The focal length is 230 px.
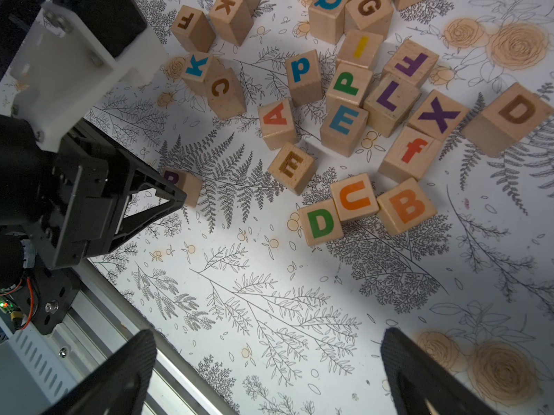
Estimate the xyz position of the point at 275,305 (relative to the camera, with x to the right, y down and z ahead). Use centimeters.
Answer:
(-0.2, 8.4, 21.3)

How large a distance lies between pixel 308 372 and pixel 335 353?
0.03 meters

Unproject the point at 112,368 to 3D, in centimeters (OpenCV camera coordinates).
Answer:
(-5.2, 4.7, 7.0)

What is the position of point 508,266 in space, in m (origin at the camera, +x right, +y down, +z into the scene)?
(0.171, 0.041, 0.181)

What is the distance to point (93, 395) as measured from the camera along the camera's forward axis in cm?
6.2

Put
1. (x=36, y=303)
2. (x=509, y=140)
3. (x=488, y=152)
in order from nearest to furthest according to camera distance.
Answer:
(x=509, y=140) → (x=488, y=152) → (x=36, y=303)

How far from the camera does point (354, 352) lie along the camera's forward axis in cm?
19.3

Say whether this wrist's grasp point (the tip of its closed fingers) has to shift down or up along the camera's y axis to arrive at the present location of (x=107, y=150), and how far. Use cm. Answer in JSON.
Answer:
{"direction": "up", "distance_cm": 8.5}

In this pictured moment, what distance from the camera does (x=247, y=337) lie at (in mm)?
213

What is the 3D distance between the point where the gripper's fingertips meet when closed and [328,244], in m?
0.13

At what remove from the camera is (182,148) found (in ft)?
0.86

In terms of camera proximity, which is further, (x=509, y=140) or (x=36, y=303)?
(x=36, y=303)

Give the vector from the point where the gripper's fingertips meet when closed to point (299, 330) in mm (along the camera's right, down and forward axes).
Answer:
(23, 49, 110)

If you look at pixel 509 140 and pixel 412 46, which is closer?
pixel 509 140

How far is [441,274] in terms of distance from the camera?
0.620 ft

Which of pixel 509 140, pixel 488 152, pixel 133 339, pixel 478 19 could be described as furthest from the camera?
pixel 478 19

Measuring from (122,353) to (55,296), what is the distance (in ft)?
0.93

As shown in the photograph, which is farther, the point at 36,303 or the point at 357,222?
the point at 36,303

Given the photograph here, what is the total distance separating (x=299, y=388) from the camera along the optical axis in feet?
0.65

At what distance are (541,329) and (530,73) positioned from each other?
0.601ft

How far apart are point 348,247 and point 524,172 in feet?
0.46

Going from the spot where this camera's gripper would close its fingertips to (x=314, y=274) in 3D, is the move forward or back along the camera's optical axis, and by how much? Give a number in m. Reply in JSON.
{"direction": "forward", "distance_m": 0.115}

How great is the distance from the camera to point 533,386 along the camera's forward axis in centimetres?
16.7

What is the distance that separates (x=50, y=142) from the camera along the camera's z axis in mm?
119

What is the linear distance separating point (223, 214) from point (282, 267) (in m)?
0.08

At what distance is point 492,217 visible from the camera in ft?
0.62

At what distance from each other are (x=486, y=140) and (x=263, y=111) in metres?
0.18
